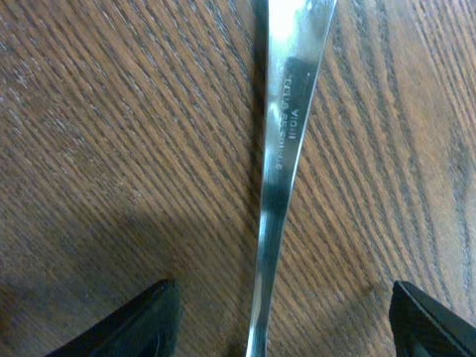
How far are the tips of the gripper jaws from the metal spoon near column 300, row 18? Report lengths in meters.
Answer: It measures 0.08 meters.
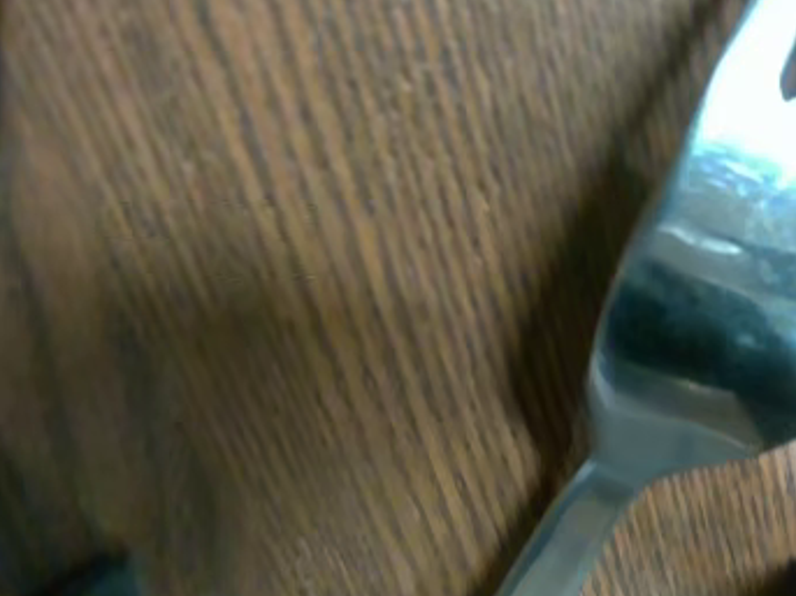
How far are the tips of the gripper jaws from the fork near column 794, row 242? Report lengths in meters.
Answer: It measures 0.06 meters.
